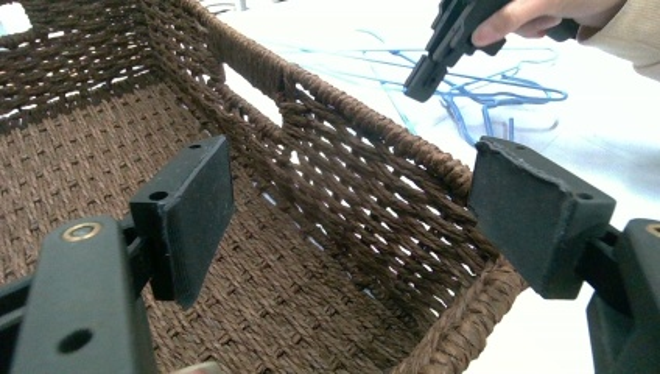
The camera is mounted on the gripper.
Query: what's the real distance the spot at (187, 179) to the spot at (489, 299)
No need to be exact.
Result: 9 cm
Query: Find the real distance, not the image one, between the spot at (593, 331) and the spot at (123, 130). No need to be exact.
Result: It's about 34 cm.
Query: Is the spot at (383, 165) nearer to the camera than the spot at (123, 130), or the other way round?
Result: Looks like the spot at (383, 165).
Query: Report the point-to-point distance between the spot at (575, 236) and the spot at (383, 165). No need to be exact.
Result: It comes to 9 cm.
